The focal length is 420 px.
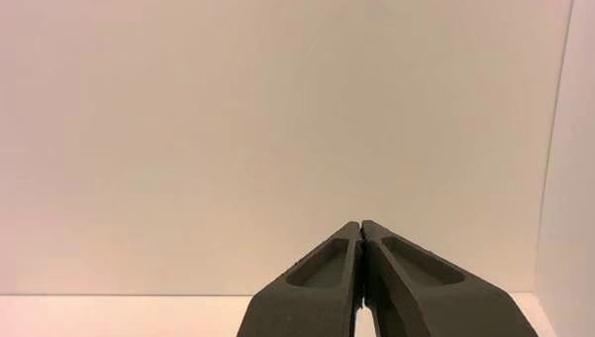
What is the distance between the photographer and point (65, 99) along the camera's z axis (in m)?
0.61

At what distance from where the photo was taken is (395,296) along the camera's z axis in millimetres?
91

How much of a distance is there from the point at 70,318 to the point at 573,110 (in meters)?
0.80

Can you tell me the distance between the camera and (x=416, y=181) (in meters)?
0.58

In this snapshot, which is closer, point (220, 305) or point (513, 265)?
point (513, 265)

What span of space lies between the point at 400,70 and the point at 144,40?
1.100 feet

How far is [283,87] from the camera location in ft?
1.84

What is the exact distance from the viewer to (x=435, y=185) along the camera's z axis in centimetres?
58.4

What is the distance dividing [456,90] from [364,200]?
7.81 inches

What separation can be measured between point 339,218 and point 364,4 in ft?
0.98

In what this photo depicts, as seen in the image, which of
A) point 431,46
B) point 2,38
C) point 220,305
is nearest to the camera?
point 431,46

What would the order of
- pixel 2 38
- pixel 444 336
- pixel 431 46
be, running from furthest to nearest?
1. pixel 2 38
2. pixel 431 46
3. pixel 444 336

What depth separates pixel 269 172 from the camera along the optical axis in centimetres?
60.9

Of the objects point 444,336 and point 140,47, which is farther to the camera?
point 140,47

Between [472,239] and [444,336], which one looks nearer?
[444,336]

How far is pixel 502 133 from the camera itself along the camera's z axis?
544 millimetres

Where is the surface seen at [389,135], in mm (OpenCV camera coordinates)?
(127, -45, 566)

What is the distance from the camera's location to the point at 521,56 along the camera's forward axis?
510 millimetres

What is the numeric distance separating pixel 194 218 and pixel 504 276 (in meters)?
0.48

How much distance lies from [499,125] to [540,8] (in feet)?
0.50

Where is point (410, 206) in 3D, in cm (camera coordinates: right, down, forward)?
(16.5, 5.5, 59.9)

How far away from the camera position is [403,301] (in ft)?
0.28

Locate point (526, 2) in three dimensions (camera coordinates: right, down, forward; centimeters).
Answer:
(28.1, -20.4, 48.8)
